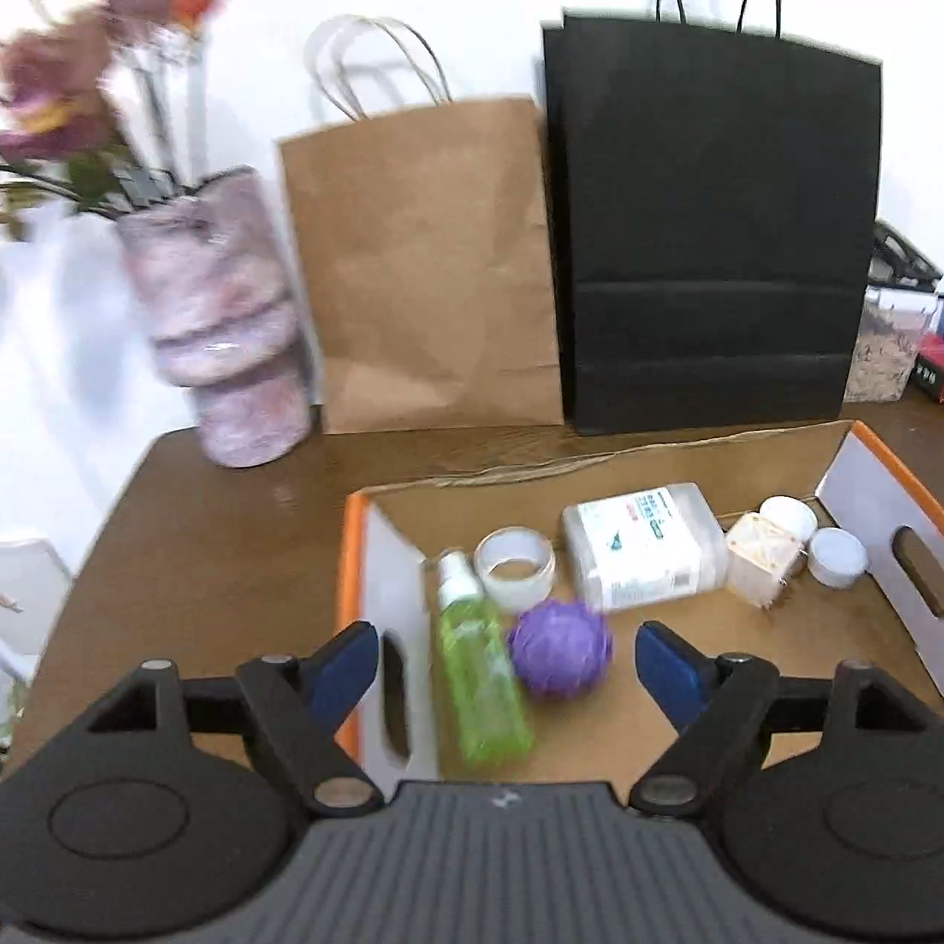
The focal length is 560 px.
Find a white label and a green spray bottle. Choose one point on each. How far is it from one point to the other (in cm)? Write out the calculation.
White label: at (641, 553), depth ~ 28.9 cm
Green spray bottle: at (481, 667), depth ~ 25.9 cm
Offset in the image plane ~ 9.9 cm
Depth offset = 28.9 - 25.9 = 3.0 cm
Total distance = sqrt(offset in the image plane**2 + depth offset**2) = sqrt(9.9**2 + 3.0**2) = 10.3 cm
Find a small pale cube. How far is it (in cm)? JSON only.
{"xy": [762, 555], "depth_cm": 29.2}
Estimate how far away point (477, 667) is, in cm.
25.9
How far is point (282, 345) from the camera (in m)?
0.40
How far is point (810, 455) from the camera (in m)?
0.34
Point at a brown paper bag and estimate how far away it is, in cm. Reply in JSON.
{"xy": [422, 267], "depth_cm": 39.5}
